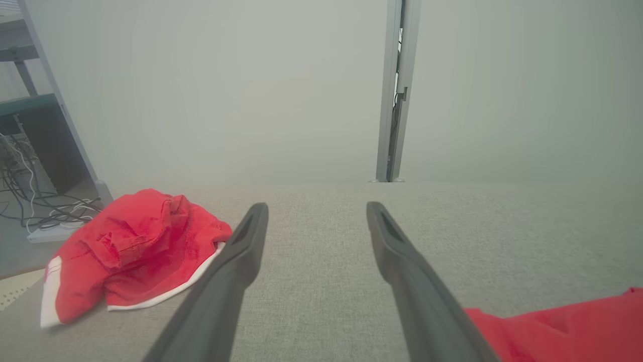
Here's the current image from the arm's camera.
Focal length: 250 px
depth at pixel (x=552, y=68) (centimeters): 56.1
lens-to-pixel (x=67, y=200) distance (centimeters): 120.3
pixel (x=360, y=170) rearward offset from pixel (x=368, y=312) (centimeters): 52.0
